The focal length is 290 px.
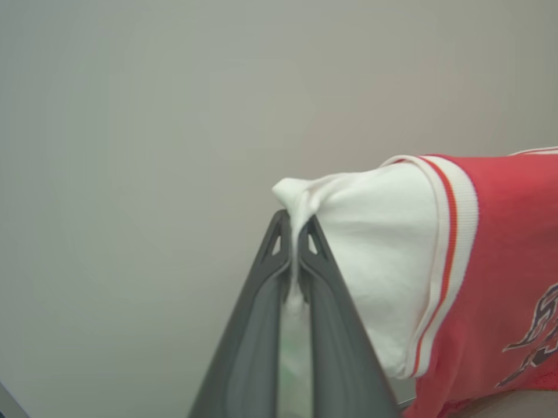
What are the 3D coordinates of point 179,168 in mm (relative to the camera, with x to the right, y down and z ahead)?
(-100, -42, 285)

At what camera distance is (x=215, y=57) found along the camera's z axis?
25.1 cm

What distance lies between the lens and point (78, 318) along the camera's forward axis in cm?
33.8

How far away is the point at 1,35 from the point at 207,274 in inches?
11.53

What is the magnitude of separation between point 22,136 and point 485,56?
46.8cm

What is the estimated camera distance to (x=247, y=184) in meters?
0.302

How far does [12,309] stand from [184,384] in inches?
9.18

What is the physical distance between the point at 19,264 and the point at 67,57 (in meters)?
0.225

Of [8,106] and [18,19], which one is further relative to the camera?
[8,106]

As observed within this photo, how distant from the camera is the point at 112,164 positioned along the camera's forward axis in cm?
27.5

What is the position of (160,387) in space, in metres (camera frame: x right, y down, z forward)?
(-0.166, 0.250, 0.399)

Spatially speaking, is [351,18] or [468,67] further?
[468,67]

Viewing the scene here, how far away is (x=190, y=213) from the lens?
1.002ft

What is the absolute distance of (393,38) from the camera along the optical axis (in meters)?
0.266

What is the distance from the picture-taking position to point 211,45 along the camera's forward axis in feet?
0.812

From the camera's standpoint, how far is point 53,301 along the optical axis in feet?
1.066
